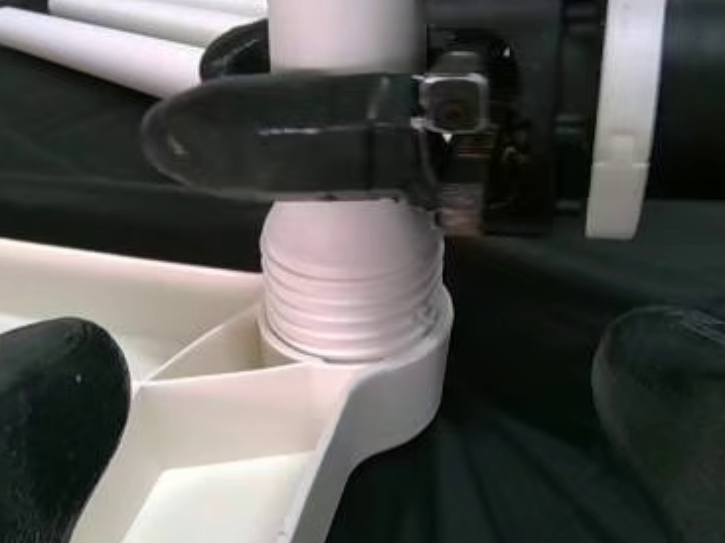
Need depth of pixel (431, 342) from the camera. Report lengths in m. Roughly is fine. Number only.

0.21

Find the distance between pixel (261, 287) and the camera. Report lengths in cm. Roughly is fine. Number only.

21

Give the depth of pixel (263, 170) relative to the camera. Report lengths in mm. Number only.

151

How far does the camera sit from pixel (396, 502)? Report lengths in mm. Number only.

206

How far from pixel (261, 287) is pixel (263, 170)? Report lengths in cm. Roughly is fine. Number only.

6

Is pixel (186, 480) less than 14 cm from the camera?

Nope.

